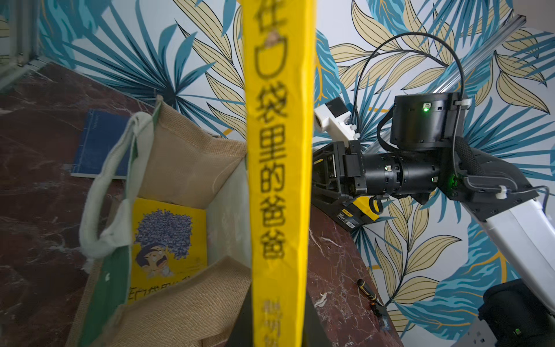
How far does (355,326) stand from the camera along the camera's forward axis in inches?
22.59

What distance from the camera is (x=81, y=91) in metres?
0.475

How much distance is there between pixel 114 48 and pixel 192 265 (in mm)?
569

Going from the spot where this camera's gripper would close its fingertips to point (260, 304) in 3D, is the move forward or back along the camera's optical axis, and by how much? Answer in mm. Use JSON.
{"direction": "back", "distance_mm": 41}

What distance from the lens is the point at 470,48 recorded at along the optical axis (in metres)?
0.780

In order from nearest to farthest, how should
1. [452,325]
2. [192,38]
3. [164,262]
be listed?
1. [164,262]
2. [192,38]
3. [452,325]

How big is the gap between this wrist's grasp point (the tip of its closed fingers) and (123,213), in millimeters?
141

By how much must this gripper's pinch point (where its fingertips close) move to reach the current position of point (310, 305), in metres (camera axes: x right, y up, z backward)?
(0.012, 0.004, 0.023)

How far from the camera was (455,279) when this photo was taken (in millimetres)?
655

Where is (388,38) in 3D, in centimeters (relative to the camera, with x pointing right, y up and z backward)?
(39.3, 44.2, -68.1)

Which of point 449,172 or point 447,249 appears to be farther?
point 447,249

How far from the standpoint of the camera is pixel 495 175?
8.65 inches

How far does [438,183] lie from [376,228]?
2.406ft

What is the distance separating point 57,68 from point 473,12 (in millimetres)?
1293

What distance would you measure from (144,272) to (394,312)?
0.892 metres

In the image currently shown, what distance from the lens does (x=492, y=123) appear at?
0.693 meters

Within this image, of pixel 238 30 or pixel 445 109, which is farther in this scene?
pixel 238 30

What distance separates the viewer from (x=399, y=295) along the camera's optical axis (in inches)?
30.03

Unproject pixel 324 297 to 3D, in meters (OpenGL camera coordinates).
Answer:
(0.140, -0.341, -0.567)

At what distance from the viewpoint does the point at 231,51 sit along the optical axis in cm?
58.6

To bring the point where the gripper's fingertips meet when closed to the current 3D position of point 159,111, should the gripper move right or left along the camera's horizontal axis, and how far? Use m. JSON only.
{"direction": "left", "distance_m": 0.153}

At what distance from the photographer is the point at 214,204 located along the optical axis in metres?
0.404

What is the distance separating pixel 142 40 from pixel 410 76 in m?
0.954

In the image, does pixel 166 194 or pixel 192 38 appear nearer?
pixel 166 194

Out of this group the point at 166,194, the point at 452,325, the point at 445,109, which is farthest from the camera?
the point at 452,325

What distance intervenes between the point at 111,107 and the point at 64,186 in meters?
0.249

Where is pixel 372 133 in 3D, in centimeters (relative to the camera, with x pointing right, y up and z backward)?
(47.7, 18.4, -96.6)
